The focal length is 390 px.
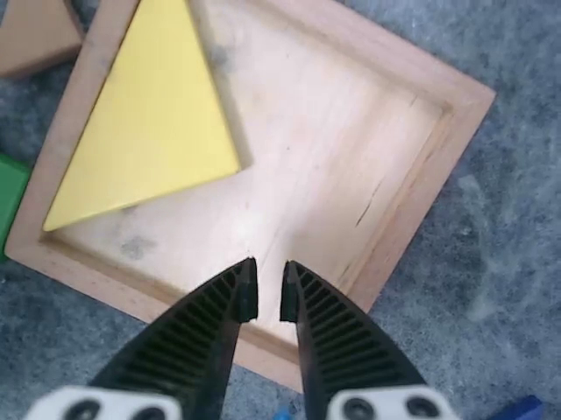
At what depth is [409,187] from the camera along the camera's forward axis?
0.14 m

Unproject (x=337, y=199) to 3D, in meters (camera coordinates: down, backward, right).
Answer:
(-0.004, -0.140, 0.017)

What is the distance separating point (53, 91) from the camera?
0.441ft

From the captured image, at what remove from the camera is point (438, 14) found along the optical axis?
13.0 centimetres

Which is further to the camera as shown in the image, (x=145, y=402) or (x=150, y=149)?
(x=150, y=149)

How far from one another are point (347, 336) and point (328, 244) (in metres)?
0.05

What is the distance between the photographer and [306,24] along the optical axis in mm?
125

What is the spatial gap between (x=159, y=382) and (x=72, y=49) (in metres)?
0.11

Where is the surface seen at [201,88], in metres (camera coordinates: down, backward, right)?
(-0.039, -0.126, -0.028)

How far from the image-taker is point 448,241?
14.3 centimetres

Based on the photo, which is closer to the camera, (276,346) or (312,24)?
(312,24)

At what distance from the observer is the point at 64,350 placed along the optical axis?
0.15m

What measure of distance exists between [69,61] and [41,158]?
34mm

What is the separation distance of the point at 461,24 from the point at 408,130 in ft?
0.12

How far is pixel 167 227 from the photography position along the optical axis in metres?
0.14

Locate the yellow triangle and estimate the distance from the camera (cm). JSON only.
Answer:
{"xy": [152, 122], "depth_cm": 12.8}

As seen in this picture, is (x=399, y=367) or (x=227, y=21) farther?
(x=227, y=21)

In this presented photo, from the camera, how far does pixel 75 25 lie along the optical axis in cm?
12.7
